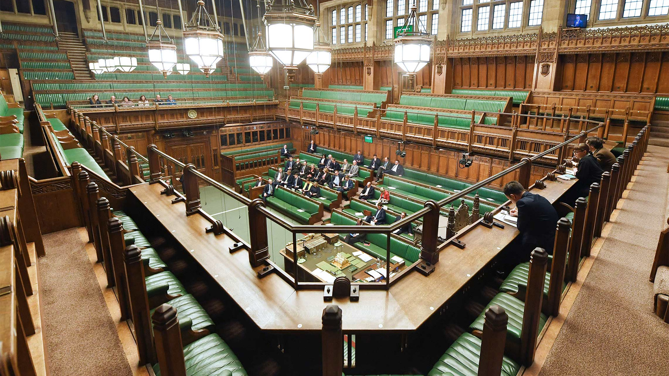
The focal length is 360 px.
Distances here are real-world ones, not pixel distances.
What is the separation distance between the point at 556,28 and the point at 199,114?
13675mm

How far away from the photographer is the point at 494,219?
157 inches

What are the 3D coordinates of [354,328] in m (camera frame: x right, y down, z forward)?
(0.13, 0.95, 2.41)

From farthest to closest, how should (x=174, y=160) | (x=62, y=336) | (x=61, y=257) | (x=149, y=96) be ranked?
(x=149, y=96) > (x=174, y=160) > (x=61, y=257) > (x=62, y=336)

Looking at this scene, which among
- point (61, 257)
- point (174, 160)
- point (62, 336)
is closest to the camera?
point (62, 336)

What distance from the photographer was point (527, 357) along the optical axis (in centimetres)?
226

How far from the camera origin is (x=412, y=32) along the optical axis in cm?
579

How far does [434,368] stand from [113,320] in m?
2.54

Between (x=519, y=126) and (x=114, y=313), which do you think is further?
(x=519, y=126)

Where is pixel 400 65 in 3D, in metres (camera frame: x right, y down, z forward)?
(1.14, -2.12, 6.14)

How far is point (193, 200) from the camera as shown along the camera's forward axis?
4539 millimetres

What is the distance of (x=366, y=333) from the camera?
2426 millimetres

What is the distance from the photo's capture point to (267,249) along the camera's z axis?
3342 mm

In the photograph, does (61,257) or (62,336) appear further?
(61,257)

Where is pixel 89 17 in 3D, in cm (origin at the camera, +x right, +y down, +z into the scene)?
(-1205, -842, 1748)

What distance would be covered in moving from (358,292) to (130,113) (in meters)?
13.9

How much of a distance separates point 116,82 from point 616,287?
1823 centimetres

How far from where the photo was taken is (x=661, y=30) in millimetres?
9734

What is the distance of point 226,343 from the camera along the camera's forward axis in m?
2.94

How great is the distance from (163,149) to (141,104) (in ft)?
6.81

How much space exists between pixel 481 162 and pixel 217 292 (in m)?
9.62

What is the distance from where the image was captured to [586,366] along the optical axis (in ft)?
7.33
